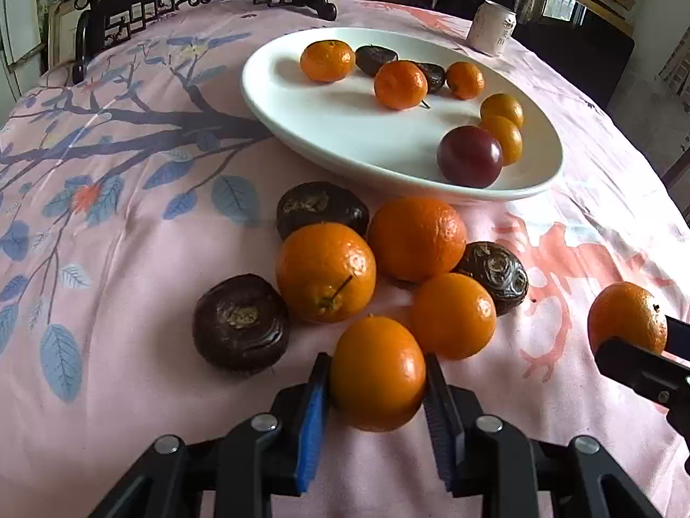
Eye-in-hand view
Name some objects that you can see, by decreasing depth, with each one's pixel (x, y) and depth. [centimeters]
- drink can: [493, 23]; 37.1 cm
- dark brown dried fruit: [435, 75]; 25.2 cm
- dark brown dried fruit: [370, 58]; 24.9 cm
- white oval plate: [341, 126]; 21.1 cm
- dark brown dried fruit: [304, 204]; 15.4 cm
- dark brown dried fruit: [496, 268]; 15.2 cm
- dark brown dried fruit: [241, 324]; 11.6 cm

